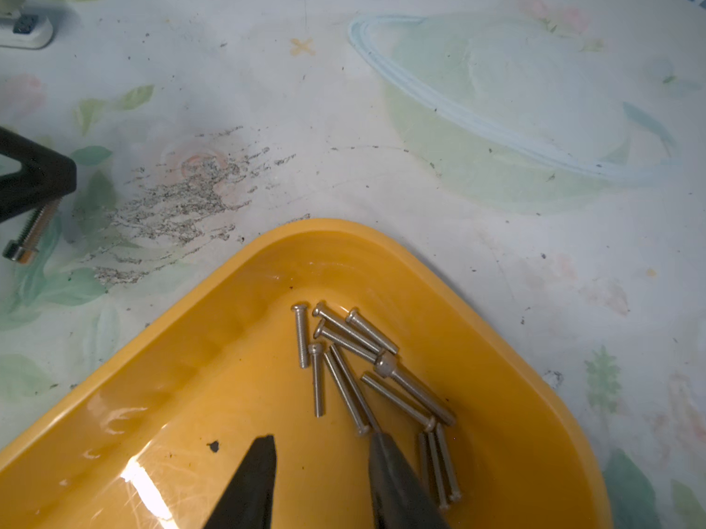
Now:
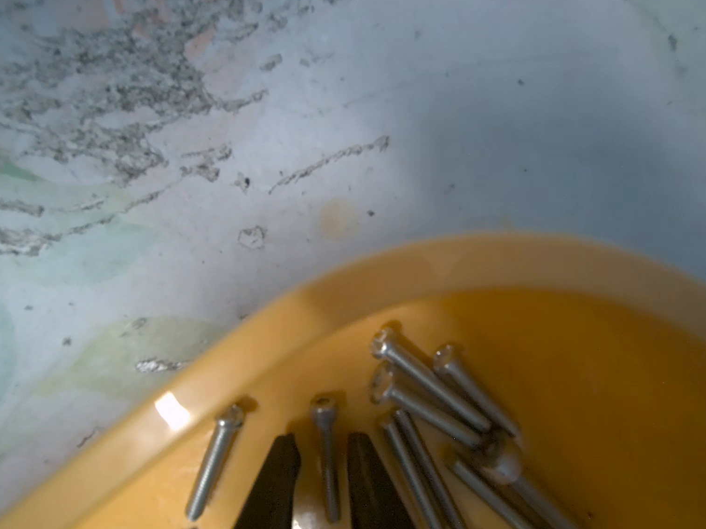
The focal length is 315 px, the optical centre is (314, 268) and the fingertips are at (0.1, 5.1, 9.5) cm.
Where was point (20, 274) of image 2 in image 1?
[126, 292]
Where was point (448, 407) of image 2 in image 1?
[356, 340]
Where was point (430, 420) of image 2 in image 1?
[346, 347]
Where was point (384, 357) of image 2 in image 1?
[318, 316]
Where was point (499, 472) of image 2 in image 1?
[383, 368]
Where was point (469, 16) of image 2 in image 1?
[339, 164]
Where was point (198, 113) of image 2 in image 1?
[219, 212]
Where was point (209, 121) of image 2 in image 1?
[224, 215]
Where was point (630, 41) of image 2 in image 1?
[413, 167]
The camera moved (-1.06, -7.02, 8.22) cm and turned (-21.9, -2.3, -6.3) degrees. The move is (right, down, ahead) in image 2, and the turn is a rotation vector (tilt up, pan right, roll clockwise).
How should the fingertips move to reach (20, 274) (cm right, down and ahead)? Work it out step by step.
In image 1: (126, 292)
Lens distortion: small
With the camera's turn undone = (126, 292) rotated by (21.9, 2.3, 6.3) degrees = (138, 148)
Shift in y = 148 - 274 = -126 px
Pixels from centre = 148 - 268 = -120 px
Depth = (focal length × move down - pixels from centre × move ahead) / shift = (315 × (-7.02) - (-120) × 8.22) / (-126) = (-2211.3 - (-986.4)) / (-126) = -1224.9 / (-126) = 9.7 cm
Right of the camera = (x - centre x) × depth / focal length = (20 - 314) × 9.7 / 315 = -9.1 cm
Down from the camera = (y - centre y) × depth / focal length = (274 - 268) × 9.7 / 315 = 0.2 cm
Offset = (right, down, depth) - fingertips = (-9.1, 0.2, 9.7) - (0.1, 5.1, 9.5) = (-9.2, -4.9, 0.2) cm
Between the fingers? no
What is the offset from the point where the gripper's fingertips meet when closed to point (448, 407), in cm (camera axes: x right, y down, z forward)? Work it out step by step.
In image 1: (356, 340)
Lens distortion: small
With the camera's turn undone = (356, 340) rotated by (21.9, 2.3, 6.3) degrees = (367, 223)
Shift in y = 223 - 407 = -184 px
Pixels from centre = 223 - 268 = -45 px
Depth = (focal length × move down - pixels from centre × move ahead) / shift = (315 × (-7.02) - (-45) × 8.22) / (-184) = (-2211.3 - (-369.9)) / (-184) = -1841.4 / (-184) = 10.0 cm
Right of the camera ≈ 4.3 cm
Down from the camera ≈ 4.1 cm
Offset = (right, down, depth) - fingertips = (4.3, 4.1, 10.0) - (0.1, 5.1, 9.5) = (4.2, -1.0, 0.5) cm
Between the fingers? maybe
